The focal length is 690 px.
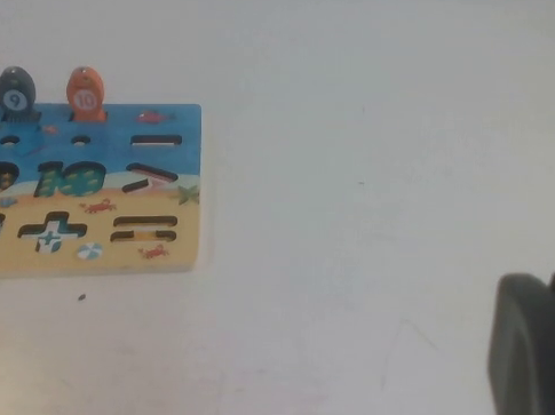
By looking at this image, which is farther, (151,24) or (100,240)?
(151,24)

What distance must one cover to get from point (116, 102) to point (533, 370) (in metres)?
0.47

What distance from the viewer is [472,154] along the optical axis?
478mm

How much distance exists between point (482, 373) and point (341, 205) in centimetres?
14.0

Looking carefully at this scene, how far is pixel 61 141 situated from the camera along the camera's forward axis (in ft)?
1.53

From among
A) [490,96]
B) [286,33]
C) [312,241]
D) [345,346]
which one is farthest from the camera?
[286,33]

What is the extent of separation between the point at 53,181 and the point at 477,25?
0.45m

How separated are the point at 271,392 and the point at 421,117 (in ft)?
0.93

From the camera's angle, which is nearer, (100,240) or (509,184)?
(100,240)

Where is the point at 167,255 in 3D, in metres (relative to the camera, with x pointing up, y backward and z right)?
(-0.026, -0.374, -0.059)

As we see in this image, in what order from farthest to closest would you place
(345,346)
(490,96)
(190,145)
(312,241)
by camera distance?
(490,96)
(190,145)
(312,241)
(345,346)

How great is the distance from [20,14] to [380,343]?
51.0 cm

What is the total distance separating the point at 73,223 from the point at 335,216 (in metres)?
0.15

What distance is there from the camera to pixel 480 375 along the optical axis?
318 mm

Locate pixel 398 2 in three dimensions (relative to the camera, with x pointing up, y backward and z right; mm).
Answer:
(217, -728, 128)

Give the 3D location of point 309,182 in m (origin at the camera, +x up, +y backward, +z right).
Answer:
(0.016, -0.443, 0.021)

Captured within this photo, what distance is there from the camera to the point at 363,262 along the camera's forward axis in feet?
1.25

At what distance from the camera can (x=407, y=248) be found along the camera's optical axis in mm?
391

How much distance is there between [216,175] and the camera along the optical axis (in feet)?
1.46

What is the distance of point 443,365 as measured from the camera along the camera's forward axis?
322 millimetres

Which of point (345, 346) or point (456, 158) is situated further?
point (456, 158)

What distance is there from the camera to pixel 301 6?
2.333ft

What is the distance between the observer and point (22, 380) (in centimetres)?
30.8
